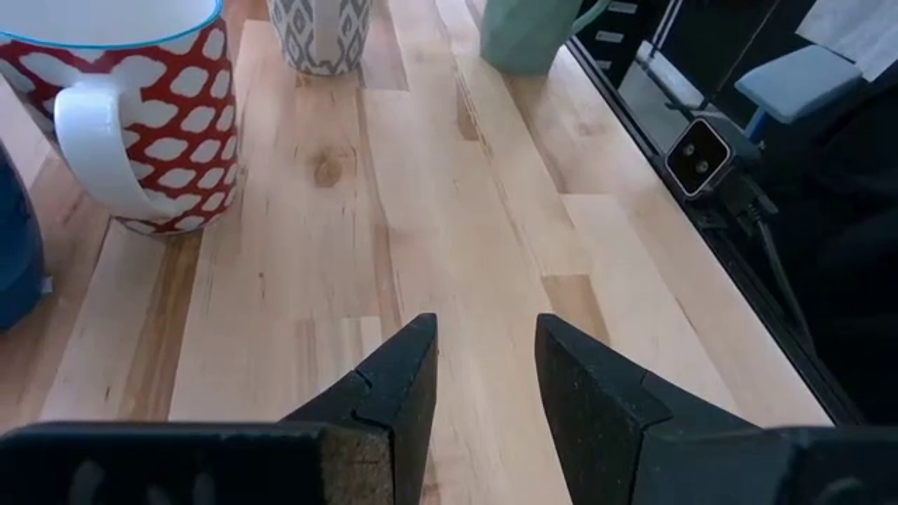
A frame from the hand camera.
Turn this photo upside down. Is the gripper then to the right or left of the white handle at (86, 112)?

left

If this picture were projected onto a screen, which side would the white handle be on for the audience in front: right or left?

left

If I slice the image with a vertical cut through the gripper, which piece, right or left, would contain the red-and-white patterned mug?

left

To come at the red-and-white patterned mug from its side facing away from the gripper, should you approach it from its right or left, in the camera's view?

left

